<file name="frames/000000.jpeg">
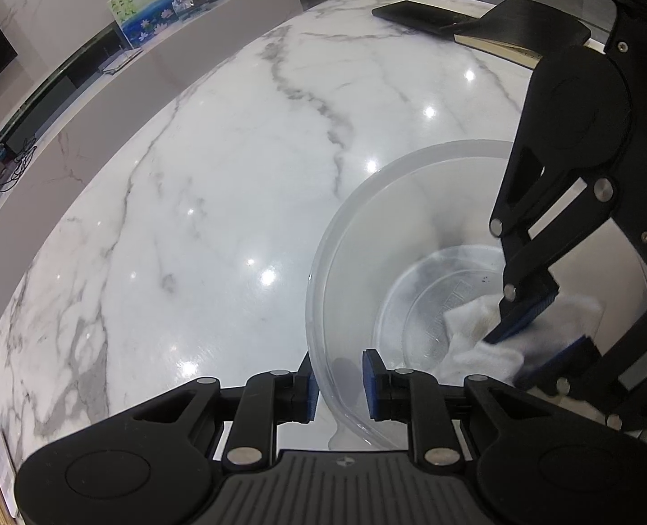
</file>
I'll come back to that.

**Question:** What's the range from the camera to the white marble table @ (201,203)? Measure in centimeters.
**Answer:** 23.0 cm.

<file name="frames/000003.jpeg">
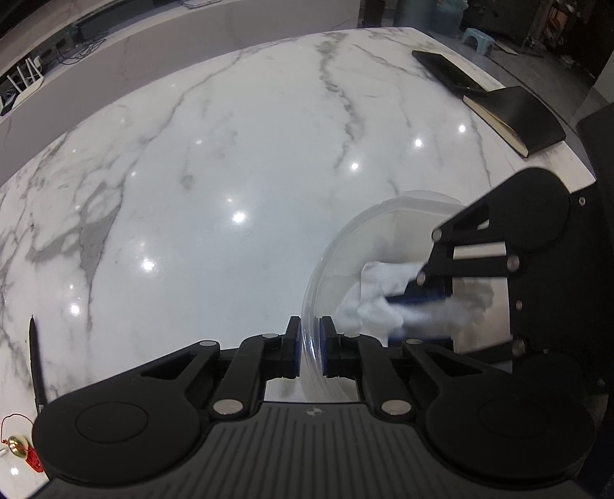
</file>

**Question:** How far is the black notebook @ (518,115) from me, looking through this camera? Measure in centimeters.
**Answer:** 26.7 cm.

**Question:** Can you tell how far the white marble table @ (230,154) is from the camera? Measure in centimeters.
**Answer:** 22.9 cm.

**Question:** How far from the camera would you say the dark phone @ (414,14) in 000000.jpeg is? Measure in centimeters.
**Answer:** 29.3 cm.

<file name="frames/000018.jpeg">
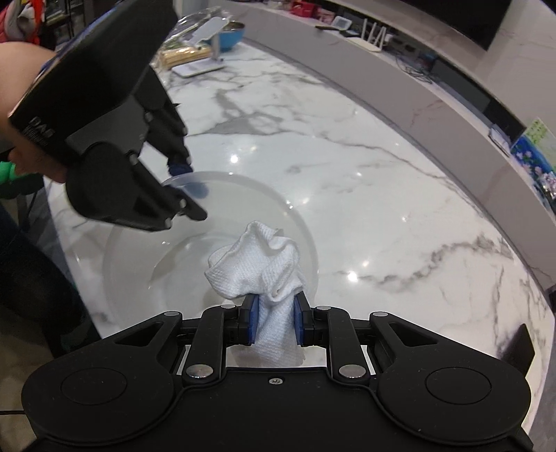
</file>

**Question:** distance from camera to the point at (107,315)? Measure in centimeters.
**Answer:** 22.0 cm.

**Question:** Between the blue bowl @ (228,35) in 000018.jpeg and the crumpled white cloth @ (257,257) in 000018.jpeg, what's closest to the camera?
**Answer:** The crumpled white cloth.

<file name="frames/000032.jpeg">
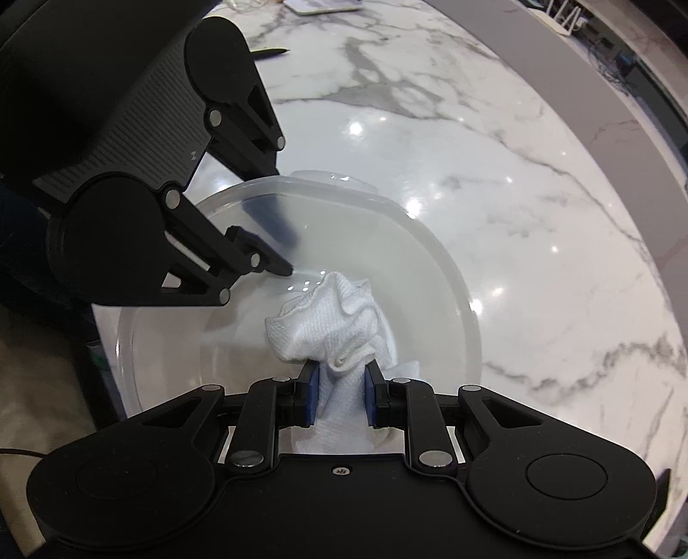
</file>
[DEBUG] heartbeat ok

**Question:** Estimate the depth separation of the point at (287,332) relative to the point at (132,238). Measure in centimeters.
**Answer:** 4.8 cm.

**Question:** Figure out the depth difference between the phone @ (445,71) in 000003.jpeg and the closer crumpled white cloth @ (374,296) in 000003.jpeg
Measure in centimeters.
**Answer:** 13.9 cm.

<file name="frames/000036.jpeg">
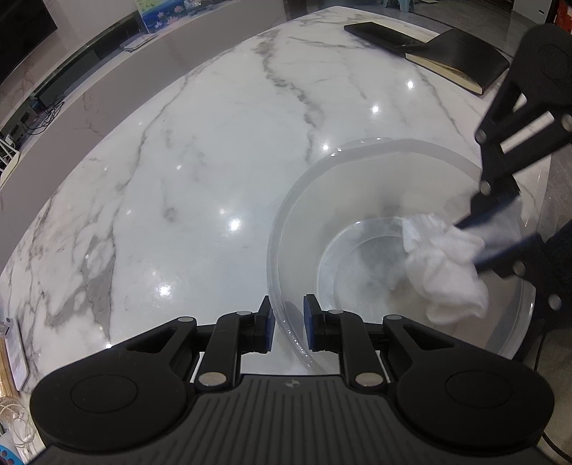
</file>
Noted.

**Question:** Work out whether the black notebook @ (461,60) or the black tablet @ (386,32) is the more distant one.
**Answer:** The black tablet.

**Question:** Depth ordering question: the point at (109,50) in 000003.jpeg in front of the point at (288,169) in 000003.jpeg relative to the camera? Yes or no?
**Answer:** No.

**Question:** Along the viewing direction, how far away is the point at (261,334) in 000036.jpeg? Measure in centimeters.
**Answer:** 9.6 cm.

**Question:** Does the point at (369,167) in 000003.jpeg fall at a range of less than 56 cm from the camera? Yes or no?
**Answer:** Yes.

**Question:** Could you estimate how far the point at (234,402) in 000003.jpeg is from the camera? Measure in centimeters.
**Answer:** 6.1 cm.

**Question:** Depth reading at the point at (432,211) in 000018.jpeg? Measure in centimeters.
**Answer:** 39.1 cm.

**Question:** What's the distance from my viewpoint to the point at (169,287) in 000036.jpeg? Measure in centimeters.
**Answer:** 18.0 cm.

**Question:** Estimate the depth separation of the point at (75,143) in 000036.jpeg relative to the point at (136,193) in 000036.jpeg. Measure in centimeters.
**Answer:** 48.6 cm.

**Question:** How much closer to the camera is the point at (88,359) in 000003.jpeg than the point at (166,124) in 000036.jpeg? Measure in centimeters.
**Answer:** 12.0 cm.

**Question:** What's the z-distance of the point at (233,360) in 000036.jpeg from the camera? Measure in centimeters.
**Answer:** 6.9 cm.

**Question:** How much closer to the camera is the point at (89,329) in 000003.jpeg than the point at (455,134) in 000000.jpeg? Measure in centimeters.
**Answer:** 4.8 cm.

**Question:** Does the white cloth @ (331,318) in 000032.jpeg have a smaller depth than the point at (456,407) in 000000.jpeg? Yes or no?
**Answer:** No.

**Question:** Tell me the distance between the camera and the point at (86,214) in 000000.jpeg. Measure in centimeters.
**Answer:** 27.6 cm.

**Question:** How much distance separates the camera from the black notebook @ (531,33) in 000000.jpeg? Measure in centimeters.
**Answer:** 23.0 cm.

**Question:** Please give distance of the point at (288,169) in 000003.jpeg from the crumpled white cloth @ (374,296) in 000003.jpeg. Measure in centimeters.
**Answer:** 12.3 cm.

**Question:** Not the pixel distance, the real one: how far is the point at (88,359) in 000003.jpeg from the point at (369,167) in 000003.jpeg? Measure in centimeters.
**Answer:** 26.5 cm.

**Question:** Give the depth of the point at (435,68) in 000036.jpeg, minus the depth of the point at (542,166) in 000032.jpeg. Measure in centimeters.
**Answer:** -4.1 cm.

